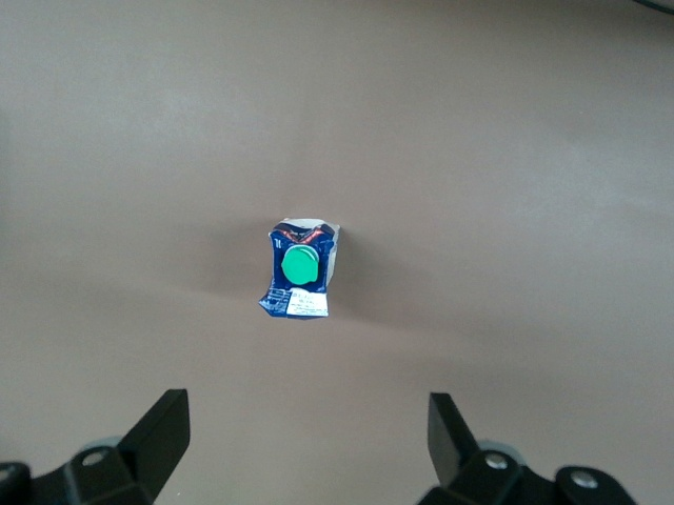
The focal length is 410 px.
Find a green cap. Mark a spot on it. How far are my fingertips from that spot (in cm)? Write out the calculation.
Where the fingertips would meet: at (312, 402), depth: about 16.4 cm
Green cap: at (300, 260), depth: about 35.4 cm
Ahead = object depth - fingertip depth = 35.4 - 16.4 = 19.0 cm
Right of the fingertips: about -2.3 cm
Down from the fingertips: about -5.4 cm
Straight-line distance = sqrt(ahead^2 + right^2 + down^2) = sqrt(19.0^2 + (-2.3)^2 + (-5.4)^2) = 19.9 cm
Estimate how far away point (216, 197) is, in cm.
54.5
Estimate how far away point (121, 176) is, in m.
0.539
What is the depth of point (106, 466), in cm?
10.4
